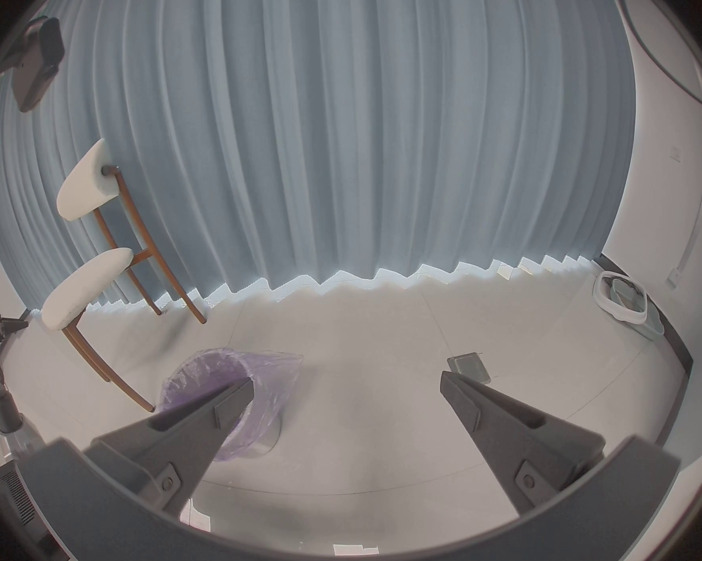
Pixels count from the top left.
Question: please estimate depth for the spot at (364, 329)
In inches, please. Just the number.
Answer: 29

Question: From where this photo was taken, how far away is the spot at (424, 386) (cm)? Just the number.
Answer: 55

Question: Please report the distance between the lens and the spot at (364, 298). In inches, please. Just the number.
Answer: 34

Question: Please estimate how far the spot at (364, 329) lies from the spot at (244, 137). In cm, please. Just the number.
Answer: 77

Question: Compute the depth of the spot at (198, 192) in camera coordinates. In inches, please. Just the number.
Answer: 24

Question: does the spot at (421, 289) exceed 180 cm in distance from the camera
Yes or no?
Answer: no

